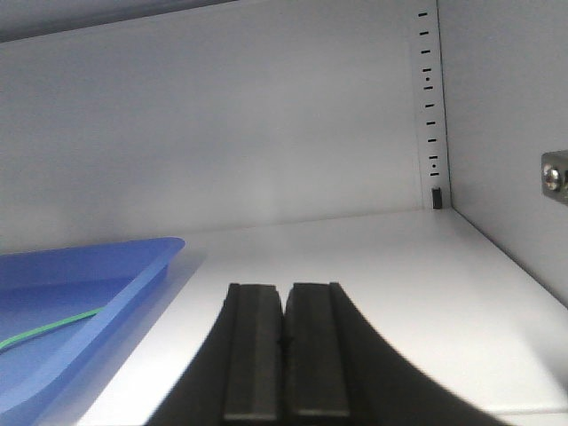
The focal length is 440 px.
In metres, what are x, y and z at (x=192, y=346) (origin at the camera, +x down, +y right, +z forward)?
(0.091, -0.057, 0.275)

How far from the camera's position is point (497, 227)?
38.1cm

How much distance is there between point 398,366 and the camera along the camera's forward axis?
0.252 feet

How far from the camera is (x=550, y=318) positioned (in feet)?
0.844

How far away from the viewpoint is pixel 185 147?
0.548 meters

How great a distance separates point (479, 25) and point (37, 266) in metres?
0.455

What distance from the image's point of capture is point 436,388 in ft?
0.233

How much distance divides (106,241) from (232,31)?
12.37 inches

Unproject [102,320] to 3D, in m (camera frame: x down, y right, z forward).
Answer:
(0.070, -0.105, 0.257)

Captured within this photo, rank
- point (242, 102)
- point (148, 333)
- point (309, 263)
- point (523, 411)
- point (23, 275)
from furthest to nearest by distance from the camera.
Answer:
point (242, 102)
point (23, 275)
point (309, 263)
point (148, 333)
point (523, 411)

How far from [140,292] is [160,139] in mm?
290

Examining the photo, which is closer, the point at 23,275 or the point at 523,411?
the point at 523,411

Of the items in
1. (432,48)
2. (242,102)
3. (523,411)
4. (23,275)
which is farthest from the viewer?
(242,102)

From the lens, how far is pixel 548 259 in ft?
0.965

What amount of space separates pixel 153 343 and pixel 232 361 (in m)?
0.225

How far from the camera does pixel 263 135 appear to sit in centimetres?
53.3

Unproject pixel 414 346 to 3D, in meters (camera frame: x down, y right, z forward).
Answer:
(0.081, 0.072, 0.246)

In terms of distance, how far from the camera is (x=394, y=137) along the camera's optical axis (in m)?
0.515

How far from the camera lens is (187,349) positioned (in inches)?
10.69

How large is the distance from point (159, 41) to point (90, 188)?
20.8 cm

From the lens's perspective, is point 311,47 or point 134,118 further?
point 134,118

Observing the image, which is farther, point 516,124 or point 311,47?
point 311,47

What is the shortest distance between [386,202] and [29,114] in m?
0.460
